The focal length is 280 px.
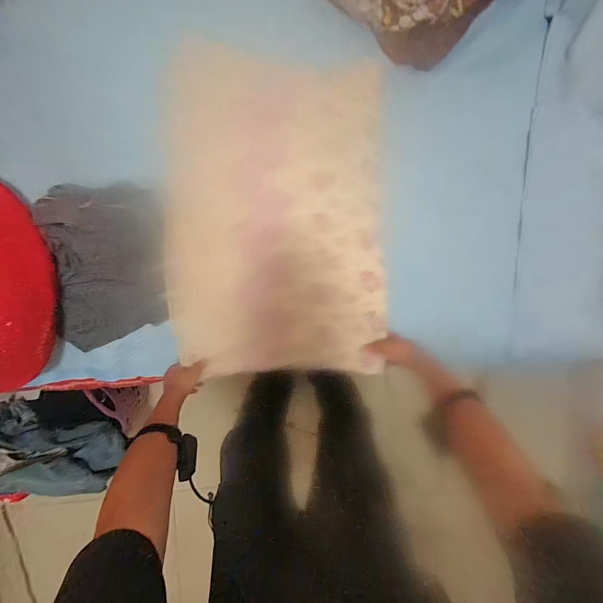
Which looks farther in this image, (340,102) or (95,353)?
(95,353)

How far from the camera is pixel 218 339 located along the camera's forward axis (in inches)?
27.61

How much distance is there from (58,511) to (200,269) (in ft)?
4.184

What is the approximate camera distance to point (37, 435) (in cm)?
76.2

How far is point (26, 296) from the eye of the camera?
545mm

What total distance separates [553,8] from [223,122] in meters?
0.901

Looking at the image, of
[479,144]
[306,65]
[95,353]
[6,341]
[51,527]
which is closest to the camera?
[6,341]

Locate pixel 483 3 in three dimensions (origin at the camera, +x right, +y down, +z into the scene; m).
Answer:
(0.431, -0.708, 0.654)

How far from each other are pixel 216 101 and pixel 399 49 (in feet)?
1.540

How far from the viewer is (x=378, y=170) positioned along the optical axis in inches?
26.55

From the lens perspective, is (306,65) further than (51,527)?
No

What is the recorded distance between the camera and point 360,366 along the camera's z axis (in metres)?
0.690

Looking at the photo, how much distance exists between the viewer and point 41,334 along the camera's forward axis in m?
0.580

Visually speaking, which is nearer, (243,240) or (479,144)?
(243,240)

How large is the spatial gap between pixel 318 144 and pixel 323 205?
0.136 metres

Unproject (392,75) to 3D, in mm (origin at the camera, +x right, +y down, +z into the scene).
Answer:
(234, -582, 709)

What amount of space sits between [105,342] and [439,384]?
0.794m

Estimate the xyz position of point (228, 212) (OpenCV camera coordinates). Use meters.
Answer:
(-0.174, -0.213, 0.657)

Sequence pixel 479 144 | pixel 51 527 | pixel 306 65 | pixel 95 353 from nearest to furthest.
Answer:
pixel 306 65 < pixel 95 353 < pixel 479 144 < pixel 51 527

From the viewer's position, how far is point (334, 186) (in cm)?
65.3

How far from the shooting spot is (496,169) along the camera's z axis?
80.3cm

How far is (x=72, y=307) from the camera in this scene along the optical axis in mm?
628

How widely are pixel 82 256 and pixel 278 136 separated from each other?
0.515m
